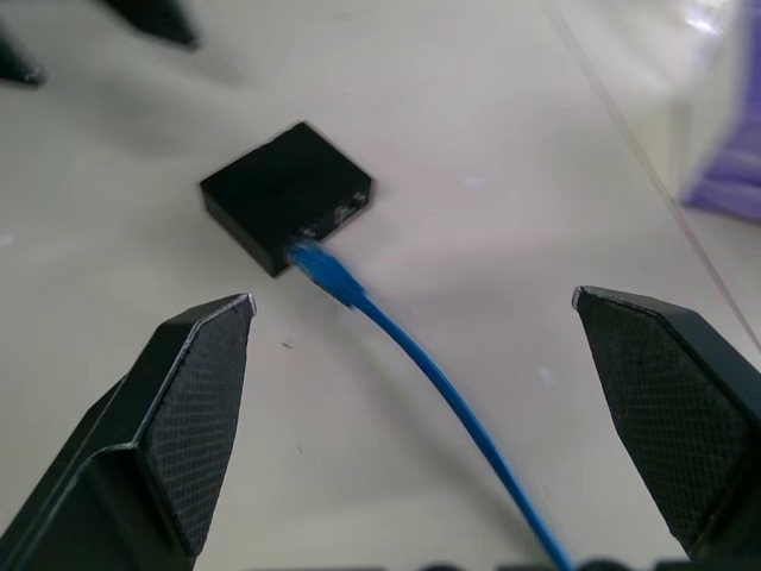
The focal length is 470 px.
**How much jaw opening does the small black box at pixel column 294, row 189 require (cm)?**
It's about 6.1 cm across.

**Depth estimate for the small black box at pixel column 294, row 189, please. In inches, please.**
Looks like 7.8 in.

